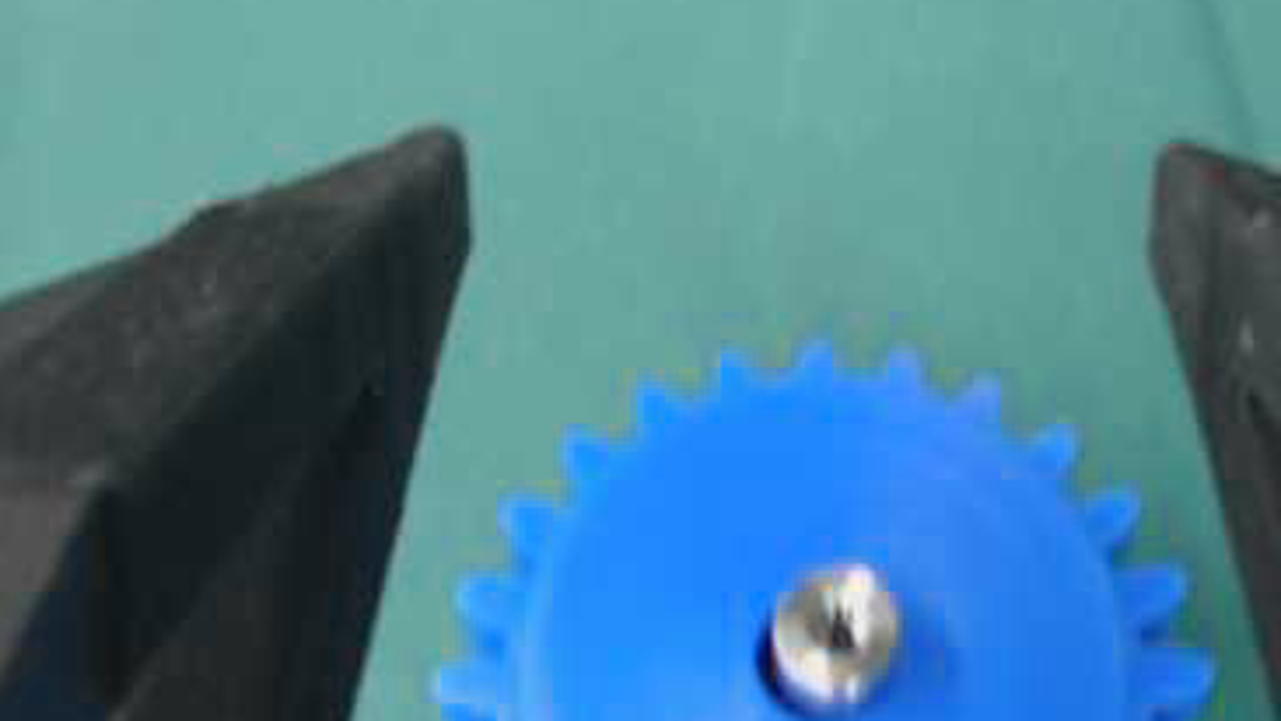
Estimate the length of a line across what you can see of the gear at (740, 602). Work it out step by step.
Physical size ~ 7.4 cm
Edge pixels: (460, 602), (1181, 602)
Size in the image = 1181 - 460 = 721 px
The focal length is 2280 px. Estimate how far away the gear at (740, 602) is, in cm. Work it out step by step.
Depth = focal length * physical size / size in the image = 2280 * 7.4 / 721 = 23.4 cm
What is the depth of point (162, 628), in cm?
10.3
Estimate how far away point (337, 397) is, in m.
0.131
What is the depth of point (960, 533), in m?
0.225
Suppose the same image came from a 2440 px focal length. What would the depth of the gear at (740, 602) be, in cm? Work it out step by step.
Depth = focal length * physical size / size in the image = 2440 * 7.4 / 721 = 25.0 cm
